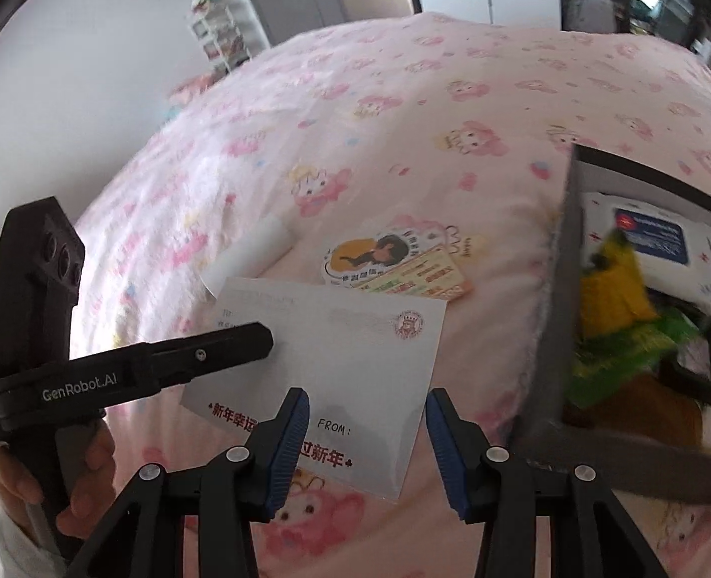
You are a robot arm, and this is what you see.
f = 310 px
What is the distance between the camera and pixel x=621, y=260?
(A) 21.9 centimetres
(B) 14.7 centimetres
B

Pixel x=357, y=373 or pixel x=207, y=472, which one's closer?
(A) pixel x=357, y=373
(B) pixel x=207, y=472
B

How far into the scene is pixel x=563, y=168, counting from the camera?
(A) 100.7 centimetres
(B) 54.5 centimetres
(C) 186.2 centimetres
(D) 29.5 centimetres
D

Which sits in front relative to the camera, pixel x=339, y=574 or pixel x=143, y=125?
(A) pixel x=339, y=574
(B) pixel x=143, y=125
A

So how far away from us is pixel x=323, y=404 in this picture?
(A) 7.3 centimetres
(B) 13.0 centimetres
B

